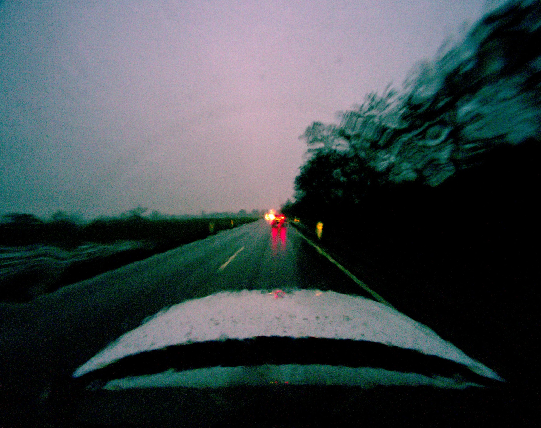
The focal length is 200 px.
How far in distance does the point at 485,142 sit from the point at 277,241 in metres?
20.4

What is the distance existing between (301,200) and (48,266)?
29115mm

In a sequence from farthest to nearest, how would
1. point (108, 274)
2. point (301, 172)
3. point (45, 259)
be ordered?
point (301, 172) > point (45, 259) > point (108, 274)

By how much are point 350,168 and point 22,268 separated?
23468 mm

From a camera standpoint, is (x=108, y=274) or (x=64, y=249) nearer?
(x=108, y=274)

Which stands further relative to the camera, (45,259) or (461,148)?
(45,259)

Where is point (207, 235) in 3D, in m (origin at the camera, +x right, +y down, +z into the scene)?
(-5.87, 1.94, 17.88)

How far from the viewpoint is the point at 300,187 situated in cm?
2816

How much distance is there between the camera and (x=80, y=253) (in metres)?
15.2

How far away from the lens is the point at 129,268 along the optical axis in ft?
22.5

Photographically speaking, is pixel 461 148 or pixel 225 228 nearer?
pixel 461 148

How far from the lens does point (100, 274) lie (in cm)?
594

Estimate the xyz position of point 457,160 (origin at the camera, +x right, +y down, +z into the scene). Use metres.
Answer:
(6.64, -1.87, 7.32)

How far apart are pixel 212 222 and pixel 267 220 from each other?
27.3ft

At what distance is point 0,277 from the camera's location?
31.6ft

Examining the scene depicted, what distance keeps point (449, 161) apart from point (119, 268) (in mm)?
12267

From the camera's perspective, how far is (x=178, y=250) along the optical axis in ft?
33.4

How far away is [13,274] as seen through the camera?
10.3 metres

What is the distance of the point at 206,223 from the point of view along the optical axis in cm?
1852

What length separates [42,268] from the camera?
37.8 ft

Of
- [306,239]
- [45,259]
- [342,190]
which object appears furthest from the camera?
[342,190]

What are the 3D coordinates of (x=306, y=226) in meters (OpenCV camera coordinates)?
(2.08, 0.83, 13.08)

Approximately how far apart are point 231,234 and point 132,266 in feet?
66.2
